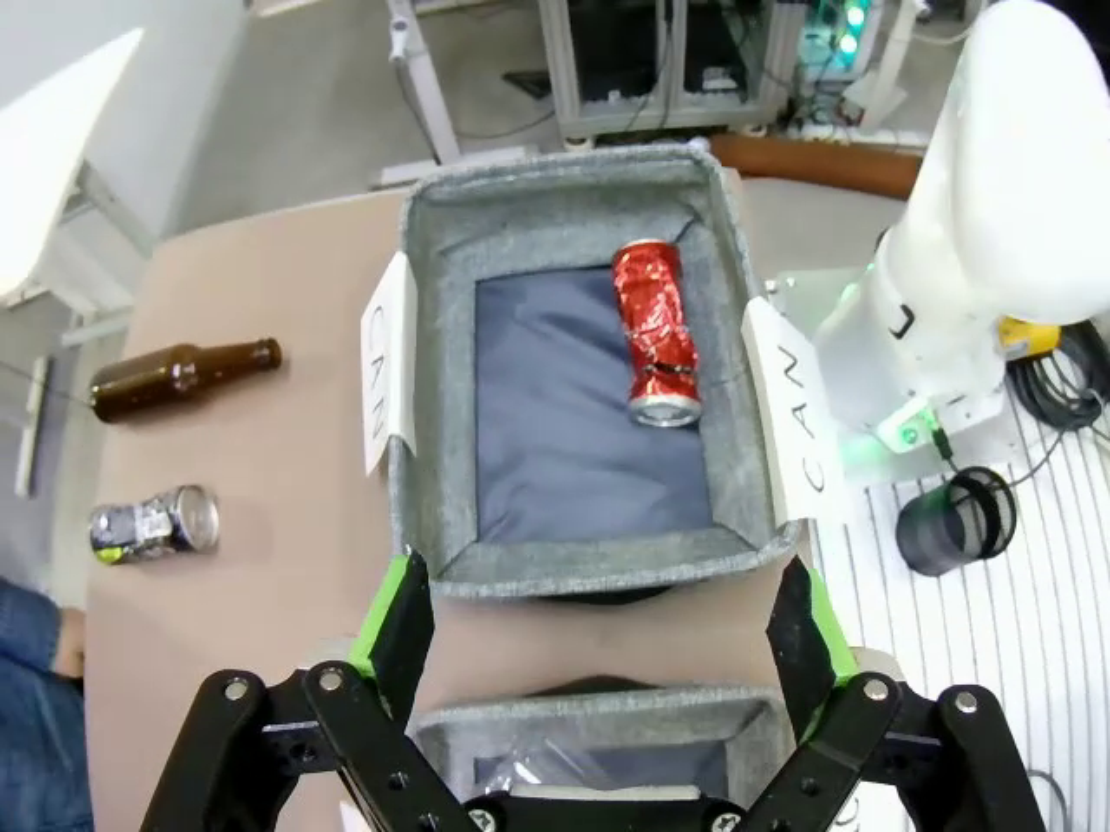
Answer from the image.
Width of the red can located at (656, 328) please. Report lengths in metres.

Something like 0.042 metres.

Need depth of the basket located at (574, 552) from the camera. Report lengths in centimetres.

I'd estimate 39.9 centimetres.

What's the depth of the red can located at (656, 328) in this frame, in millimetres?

Estimated at 416 millimetres.

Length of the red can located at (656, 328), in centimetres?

It's 13.2 centimetres long.

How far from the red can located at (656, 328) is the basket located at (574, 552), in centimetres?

~15.7 centimetres

